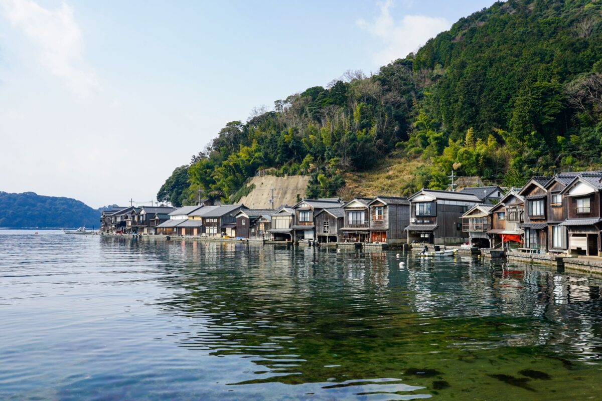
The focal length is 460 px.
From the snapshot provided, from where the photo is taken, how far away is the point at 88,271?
117 ft

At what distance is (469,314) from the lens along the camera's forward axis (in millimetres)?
18891

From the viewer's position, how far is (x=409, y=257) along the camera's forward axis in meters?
46.5

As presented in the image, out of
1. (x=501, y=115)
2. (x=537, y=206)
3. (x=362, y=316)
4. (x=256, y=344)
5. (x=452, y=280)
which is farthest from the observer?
(x=501, y=115)

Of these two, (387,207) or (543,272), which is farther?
(387,207)

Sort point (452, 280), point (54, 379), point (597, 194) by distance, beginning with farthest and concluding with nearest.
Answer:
1. point (597, 194)
2. point (452, 280)
3. point (54, 379)

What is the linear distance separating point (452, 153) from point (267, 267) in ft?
160

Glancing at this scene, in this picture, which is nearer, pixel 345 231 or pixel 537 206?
pixel 537 206

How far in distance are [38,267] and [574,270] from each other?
42.0 meters

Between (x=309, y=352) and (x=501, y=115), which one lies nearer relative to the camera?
(x=309, y=352)

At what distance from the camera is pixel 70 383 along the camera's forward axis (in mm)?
11297

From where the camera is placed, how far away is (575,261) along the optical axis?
33.4m

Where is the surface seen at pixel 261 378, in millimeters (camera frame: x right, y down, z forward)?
(-978, 4430, 11430)

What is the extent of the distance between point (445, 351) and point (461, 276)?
19.0 meters

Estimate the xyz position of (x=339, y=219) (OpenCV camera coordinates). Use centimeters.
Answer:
(563, 272, 6662)

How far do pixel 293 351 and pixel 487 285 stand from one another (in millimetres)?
17706

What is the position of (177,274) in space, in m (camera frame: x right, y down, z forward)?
(-9.03, 5.43, 33.75)

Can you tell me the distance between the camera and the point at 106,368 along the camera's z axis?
488 inches

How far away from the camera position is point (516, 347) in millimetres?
13961

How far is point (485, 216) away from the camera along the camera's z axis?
51219 mm

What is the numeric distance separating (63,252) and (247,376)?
5467 centimetres

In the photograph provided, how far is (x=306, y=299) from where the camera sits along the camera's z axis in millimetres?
22547

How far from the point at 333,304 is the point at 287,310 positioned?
8.20ft
